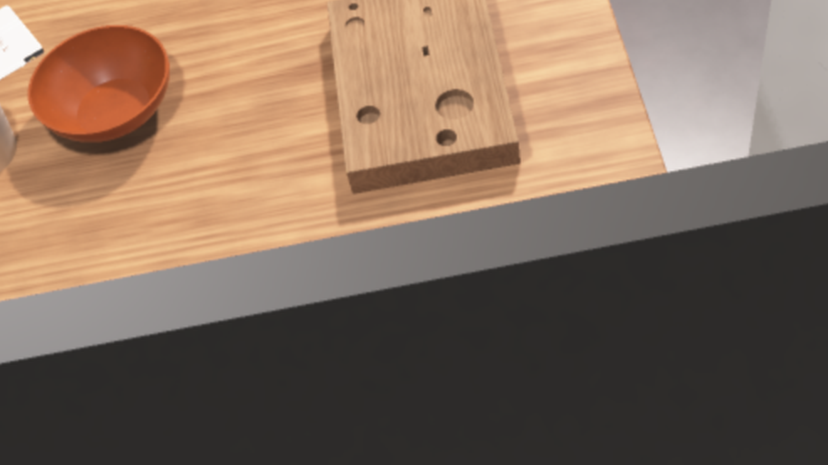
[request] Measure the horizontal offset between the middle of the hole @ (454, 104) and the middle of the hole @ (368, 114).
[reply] 74 mm
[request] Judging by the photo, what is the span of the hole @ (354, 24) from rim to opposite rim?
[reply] 18 mm
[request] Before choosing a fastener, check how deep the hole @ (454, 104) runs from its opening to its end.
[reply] 9 mm
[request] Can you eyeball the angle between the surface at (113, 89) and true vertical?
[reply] 89°
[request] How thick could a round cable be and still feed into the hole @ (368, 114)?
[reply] 20 mm
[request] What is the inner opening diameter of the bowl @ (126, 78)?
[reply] 122 mm
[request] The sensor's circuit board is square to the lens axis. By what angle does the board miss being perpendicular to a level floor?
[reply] 56°
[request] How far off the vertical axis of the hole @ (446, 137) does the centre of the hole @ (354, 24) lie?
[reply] 160 mm
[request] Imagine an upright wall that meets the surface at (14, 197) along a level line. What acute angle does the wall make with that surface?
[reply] 90°
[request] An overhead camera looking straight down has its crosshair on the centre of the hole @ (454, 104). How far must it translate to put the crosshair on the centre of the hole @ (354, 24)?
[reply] 136 mm
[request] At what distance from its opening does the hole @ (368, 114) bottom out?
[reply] 11 mm
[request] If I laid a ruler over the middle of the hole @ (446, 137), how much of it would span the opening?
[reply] 18 mm
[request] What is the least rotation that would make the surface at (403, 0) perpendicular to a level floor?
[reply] 90°
